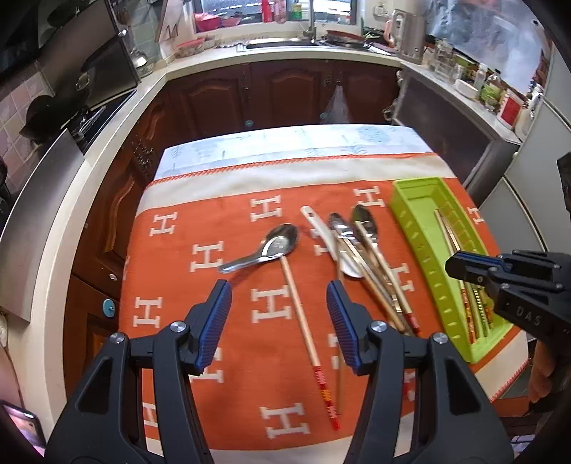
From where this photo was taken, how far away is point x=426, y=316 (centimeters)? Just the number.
23.1
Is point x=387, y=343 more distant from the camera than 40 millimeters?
yes
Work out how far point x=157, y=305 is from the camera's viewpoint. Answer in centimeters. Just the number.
25.3
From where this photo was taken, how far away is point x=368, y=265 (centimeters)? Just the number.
26.7
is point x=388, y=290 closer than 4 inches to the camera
no
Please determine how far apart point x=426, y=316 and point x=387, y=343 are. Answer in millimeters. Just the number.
245
